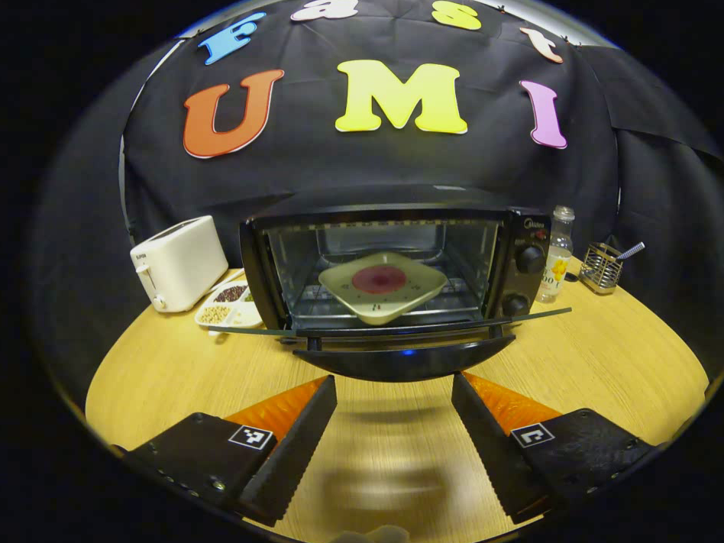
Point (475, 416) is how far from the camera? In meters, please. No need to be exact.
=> around 0.09m
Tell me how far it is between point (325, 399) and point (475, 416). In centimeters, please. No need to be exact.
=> around 8cm
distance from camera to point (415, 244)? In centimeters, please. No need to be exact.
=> around 43cm
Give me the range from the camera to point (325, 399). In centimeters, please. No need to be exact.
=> around 12cm
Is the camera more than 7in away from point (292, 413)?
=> no
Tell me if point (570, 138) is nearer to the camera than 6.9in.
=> no
